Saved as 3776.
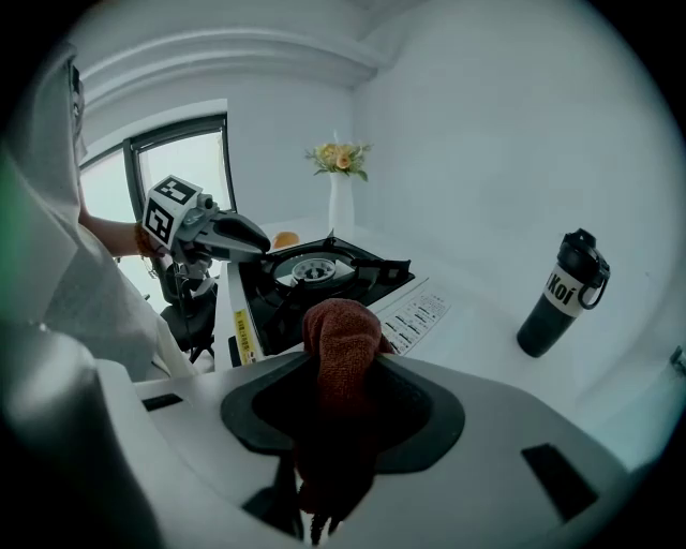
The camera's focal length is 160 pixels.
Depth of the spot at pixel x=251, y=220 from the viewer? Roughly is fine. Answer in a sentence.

The depth is 47 inches.

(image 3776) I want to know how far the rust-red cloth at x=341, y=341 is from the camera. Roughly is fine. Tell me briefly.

Somewhere near 4 inches.

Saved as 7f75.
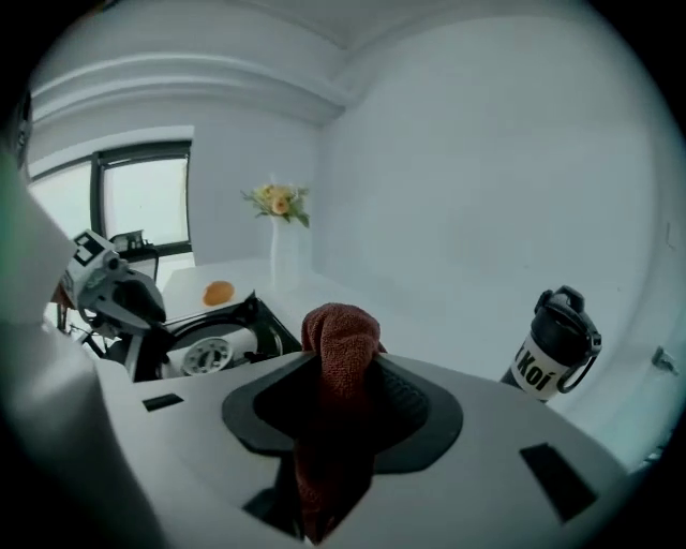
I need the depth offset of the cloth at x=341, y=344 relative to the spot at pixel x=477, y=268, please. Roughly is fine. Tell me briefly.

Just about -19 inches.

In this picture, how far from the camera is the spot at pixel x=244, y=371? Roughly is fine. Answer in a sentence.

The camera is 3 inches from the spot at pixel x=244, y=371.

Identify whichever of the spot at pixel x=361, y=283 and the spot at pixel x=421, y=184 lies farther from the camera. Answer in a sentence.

The spot at pixel x=361, y=283 sits farther back.

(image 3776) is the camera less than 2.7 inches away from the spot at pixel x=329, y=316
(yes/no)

No

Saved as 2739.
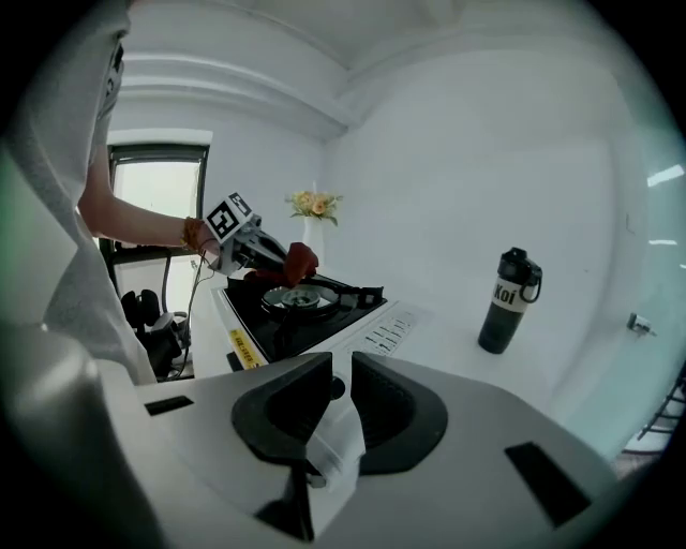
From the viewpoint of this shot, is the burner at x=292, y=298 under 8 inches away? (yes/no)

No

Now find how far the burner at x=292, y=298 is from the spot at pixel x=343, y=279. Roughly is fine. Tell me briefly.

Roughly 16 inches.

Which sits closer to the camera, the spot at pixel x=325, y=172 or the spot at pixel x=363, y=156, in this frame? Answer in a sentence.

It's the spot at pixel x=363, y=156.

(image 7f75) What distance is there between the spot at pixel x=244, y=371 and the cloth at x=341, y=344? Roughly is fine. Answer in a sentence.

I'd say 2 inches.

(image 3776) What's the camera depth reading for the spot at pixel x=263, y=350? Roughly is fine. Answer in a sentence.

That's 5 inches.

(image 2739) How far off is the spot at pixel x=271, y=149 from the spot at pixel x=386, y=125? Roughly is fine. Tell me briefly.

~37 inches

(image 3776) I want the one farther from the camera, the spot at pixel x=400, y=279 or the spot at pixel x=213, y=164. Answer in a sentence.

The more distant is the spot at pixel x=213, y=164.

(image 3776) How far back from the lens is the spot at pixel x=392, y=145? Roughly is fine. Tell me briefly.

36 inches, roughly.

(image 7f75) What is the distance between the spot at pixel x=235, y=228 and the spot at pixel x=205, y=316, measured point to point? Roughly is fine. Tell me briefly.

~45 inches

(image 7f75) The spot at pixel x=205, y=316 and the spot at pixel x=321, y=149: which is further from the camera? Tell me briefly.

The spot at pixel x=321, y=149, I'd say.

